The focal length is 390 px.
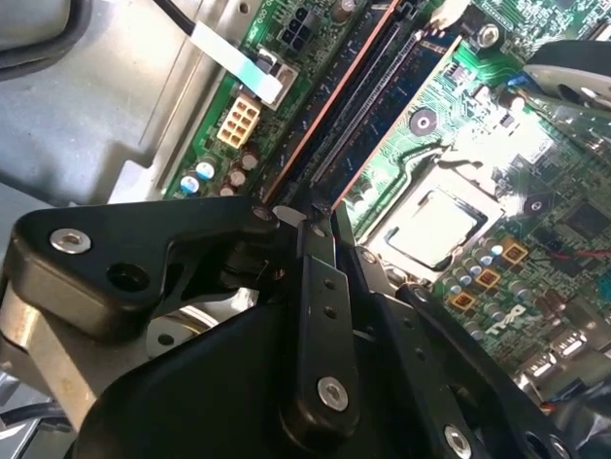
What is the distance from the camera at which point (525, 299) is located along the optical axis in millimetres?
214

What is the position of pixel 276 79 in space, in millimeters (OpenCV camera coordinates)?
(-10, -53, 135)

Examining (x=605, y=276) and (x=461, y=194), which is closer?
(x=461, y=194)

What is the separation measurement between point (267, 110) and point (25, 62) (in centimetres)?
10.0

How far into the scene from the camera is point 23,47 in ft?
0.491

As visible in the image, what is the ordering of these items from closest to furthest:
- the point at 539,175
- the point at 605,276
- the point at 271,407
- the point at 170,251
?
the point at 271,407 < the point at 170,251 < the point at 539,175 < the point at 605,276

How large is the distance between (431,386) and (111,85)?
0.174m

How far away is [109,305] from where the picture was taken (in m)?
0.064

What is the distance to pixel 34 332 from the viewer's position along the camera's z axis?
0.224 ft

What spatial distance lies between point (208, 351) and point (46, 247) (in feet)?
0.111

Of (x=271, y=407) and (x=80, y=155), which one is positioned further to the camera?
(x=80, y=155)

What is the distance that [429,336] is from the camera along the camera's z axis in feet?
0.347

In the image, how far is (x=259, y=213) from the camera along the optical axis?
4.51 inches

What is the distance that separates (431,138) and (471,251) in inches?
2.55

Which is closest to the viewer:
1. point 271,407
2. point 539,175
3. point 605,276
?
point 271,407

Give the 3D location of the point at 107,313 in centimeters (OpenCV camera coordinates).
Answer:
(-3.4, 1.4, 6.5)

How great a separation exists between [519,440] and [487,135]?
13.1 cm

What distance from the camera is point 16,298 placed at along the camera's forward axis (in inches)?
2.69

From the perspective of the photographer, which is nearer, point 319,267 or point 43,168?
point 319,267

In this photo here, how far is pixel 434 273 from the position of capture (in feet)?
0.659

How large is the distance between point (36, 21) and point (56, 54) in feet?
0.050

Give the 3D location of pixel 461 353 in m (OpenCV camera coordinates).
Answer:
(0.040, 0.032, 0.098)

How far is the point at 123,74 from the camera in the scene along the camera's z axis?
6.57 inches
